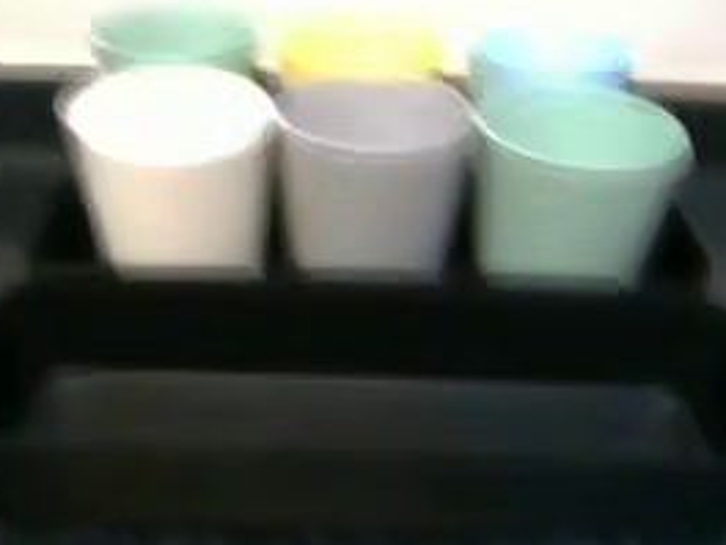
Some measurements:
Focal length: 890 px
which is nearer, the surface at (653, 28) or the surface at (655, 425)
Use a full sentence.

In the depth comparison of the surface at (653, 28) and the surface at (655, 425), the closer one is the surface at (655, 425).

If you stretched a string from the surface at (653, 28) straight to the surface at (713, 356), how long would it be (inches)? Use a full sentence.

The segment joining the surface at (653, 28) and the surface at (713, 356) has a length of 8.4 inches.

is the camera less than 6 inches away from the surface at (479, 463)

No

How much larger is the depth of the surface at (391, 42) than that of the surface at (713, 356) (inches)? Use a full sentence.

The offset in depth of the surface at (391, 42) relative to the surface at (713, 356) is 3.7 inches.

Between the surface at (78, 425) and the surface at (314, 50), what's closest to the camera? Use a full sentence.

Comparing how far the surface at (78, 425) and the surface at (314, 50) are from the camera, the nearer is the surface at (78, 425).

